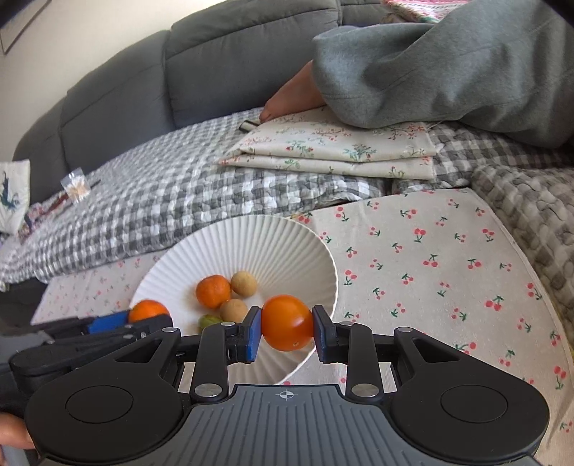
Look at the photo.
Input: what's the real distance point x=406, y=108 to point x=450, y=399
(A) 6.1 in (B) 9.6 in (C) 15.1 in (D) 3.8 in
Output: (C) 15.1 in
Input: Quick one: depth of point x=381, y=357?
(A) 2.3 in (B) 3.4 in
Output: (B) 3.4 in
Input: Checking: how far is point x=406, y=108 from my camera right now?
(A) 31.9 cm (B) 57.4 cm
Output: (A) 31.9 cm
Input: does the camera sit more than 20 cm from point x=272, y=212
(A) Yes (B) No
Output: (A) Yes
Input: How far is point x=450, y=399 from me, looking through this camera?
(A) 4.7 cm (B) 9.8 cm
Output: (A) 4.7 cm
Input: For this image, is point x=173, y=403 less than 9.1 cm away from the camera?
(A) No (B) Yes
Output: (B) Yes
